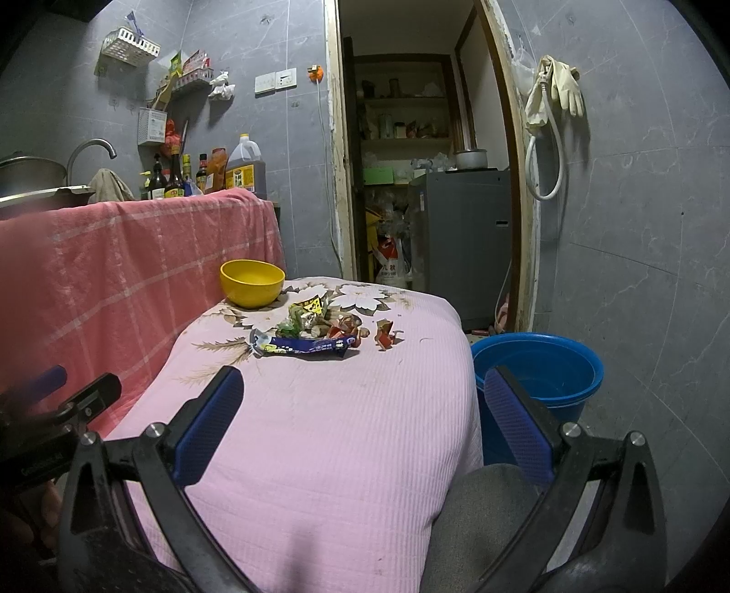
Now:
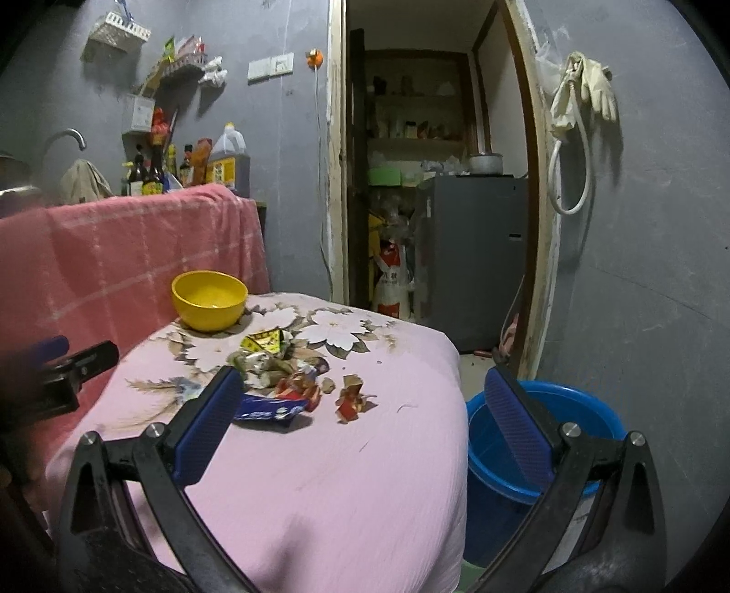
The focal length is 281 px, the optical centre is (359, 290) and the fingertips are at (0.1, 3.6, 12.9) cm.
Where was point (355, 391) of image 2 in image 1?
[388, 328]
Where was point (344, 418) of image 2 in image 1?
[383, 346]
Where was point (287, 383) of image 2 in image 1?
[337, 327]
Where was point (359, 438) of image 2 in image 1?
[394, 359]
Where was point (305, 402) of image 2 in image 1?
[354, 337]
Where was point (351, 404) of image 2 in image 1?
[387, 336]
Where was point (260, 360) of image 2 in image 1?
[309, 318]
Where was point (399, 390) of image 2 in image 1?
[418, 330]
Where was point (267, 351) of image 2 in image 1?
[313, 312]
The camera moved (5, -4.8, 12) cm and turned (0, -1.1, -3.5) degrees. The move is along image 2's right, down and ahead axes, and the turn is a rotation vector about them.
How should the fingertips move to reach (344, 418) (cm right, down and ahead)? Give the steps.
Match in image 1: (383, 346)
Lens distortion: too large to triangulate
Estimated depth ≈ 26.8 cm
Right of the camera ≈ -1.5 cm
Down from the camera ≈ 13.2 cm
From the fingertips = (right, down, depth) - fingertips = (-1.5, 13.2, 26.8) - (0.1, 3.6, 12.9) = (-1.6, 9.6, 13.9) cm
Between the fingers? no
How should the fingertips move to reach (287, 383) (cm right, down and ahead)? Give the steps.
Match in image 1: (337, 327)
Lens distortion: too large to triangulate
Estimated depth ≈ 29.1 cm
Right of the camera ≈ -8.0 cm
Down from the camera ≈ 10.3 cm
From the fingertips = (right, down, depth) - fingertips = (-8.0, 10.3, 29.1) - (0.1, 3.6, 12.9) = (-8.1, 6.7, 16.2) cm
Between the fingers? no
